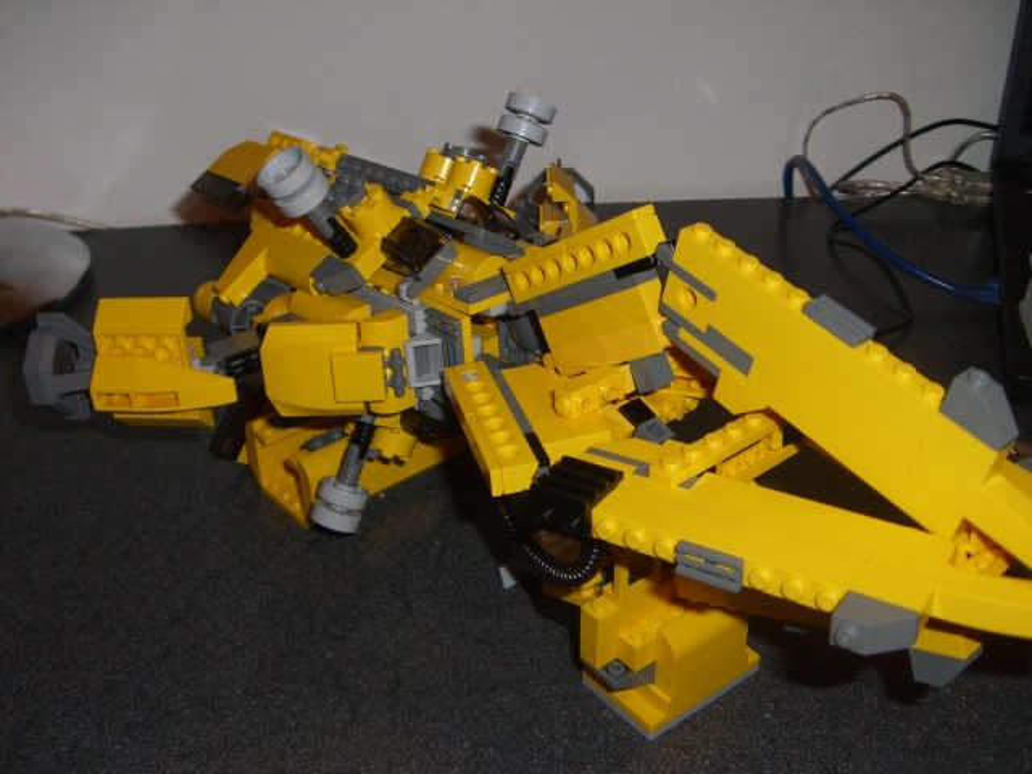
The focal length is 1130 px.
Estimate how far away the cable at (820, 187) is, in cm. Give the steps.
Edges: (784, 168), (997, 305)
Physical size: about 15.2 cm
Apparent size = sqrt((997 - 784)^2 + (305 - 168)^2) = 253 px
Distance from the camera = focal length * physical size / apparent size = 1130 * 15.2 / 253 = 67.9 cm
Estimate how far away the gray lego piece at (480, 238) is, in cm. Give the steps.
Edges: (426, 218), (522, 254)
Physical size: about 3.4 cm
Apparent size = sqrt((522 - 426)^2 + (254 - 218)^2) = 103 px
Distance from the camera = focal length * physical size / apparent size = 1130 * 3.4 / 103 = 37.3 cm
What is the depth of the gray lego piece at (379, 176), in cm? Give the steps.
Edges: (340, 156), (433, 185)
Physical size: about 3.7 cm
Apparent size = sqrt((433 - 340)^2 + (185 - 156)^2) = 97 px
Distance from the camera = focal length * physical size / apparent size = 1130 * 3.7 / 97 = 43.1 cm
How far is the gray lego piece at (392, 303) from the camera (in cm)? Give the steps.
Edges: (354, 290), (426, 328)
Physical size: about 2.7 cm
Apparent size = sqrt((426 - 354)^2 + (328 - 290)^2) = 81 px
Distance from the camera = focal length * physical size / apparent size = 1130 * 2.7 / 81 = 37.7 cm
